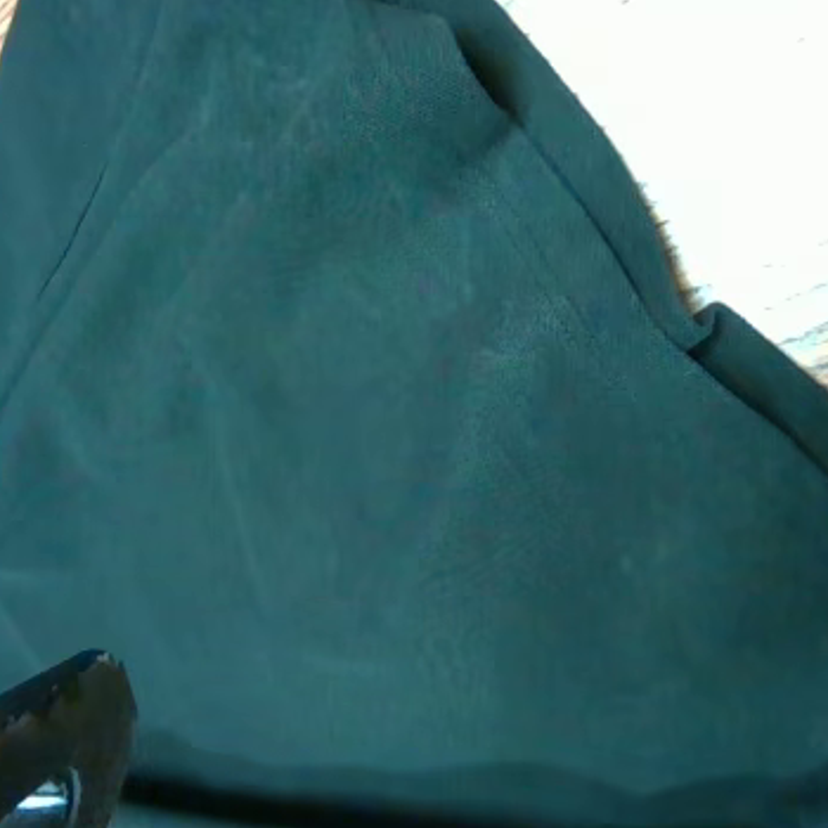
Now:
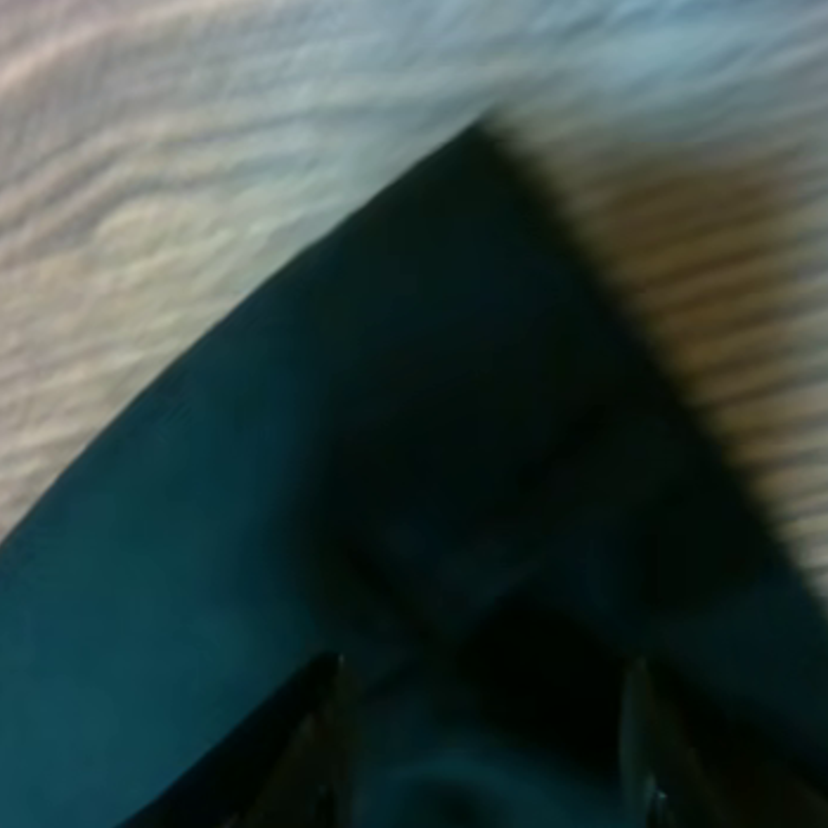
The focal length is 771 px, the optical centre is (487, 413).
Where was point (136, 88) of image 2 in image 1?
out of view
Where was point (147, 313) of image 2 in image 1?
out of view
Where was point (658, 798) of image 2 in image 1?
on the gripper
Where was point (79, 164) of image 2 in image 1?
out of view
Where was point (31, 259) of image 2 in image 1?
out of view
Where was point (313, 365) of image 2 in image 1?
out of view
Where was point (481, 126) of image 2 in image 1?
out of view
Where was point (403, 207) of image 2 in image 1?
out of view
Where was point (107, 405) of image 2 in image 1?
out of view
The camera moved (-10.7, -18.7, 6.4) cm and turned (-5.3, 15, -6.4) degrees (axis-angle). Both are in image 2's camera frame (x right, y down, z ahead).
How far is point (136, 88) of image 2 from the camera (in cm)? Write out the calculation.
In image 1: out of view, so can't triangulate
Depth ≈ 10.1 cm
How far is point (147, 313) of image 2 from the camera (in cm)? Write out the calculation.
In image 1: out of view, so can't triangulate
Depth ≈ 10.9 cm
